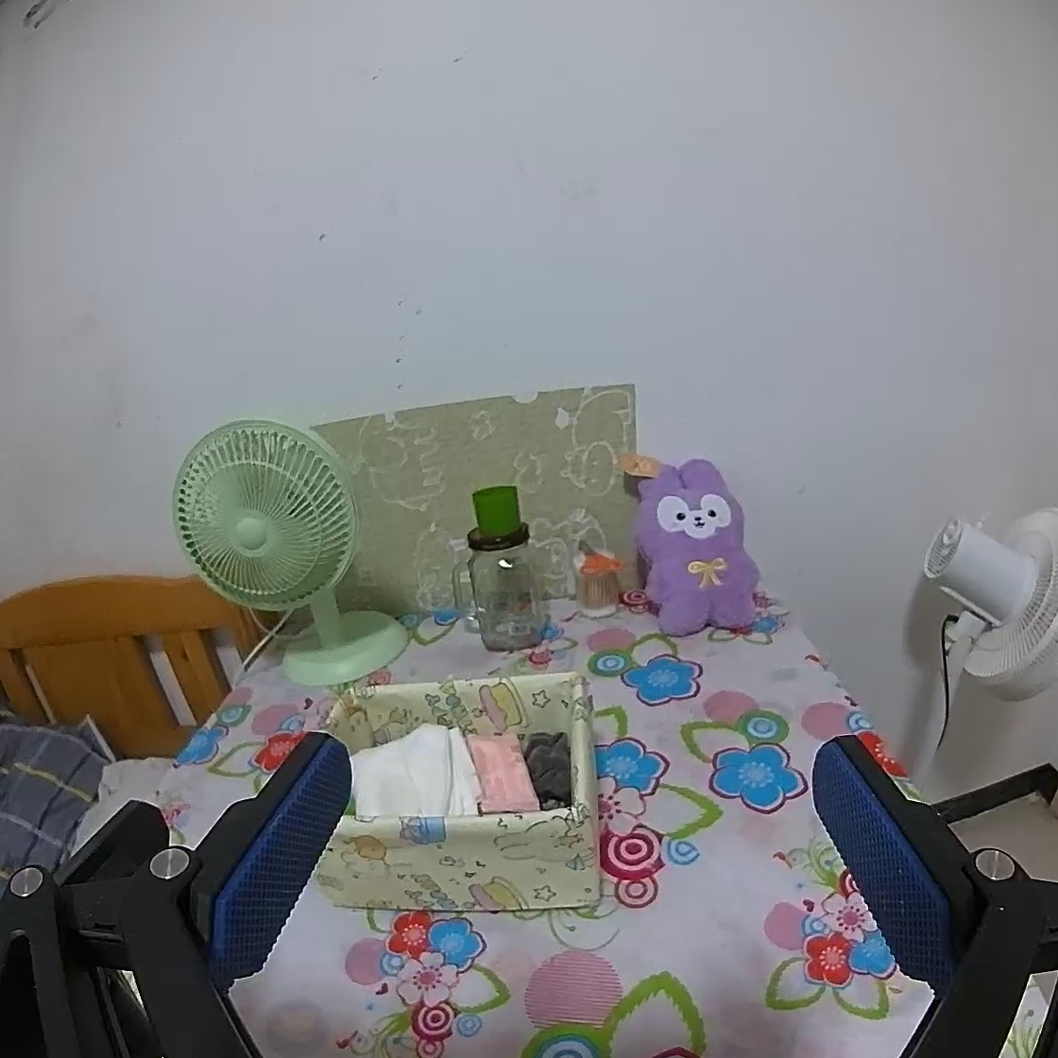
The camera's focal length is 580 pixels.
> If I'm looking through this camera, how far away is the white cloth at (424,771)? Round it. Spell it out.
Thirty-five centimetres.
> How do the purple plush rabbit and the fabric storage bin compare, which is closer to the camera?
The fabric storage bin.
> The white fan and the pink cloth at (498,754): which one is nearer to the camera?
The pink cloth.
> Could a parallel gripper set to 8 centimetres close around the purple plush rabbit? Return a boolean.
False
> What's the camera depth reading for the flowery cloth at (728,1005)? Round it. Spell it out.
Twenty-six centimetres.
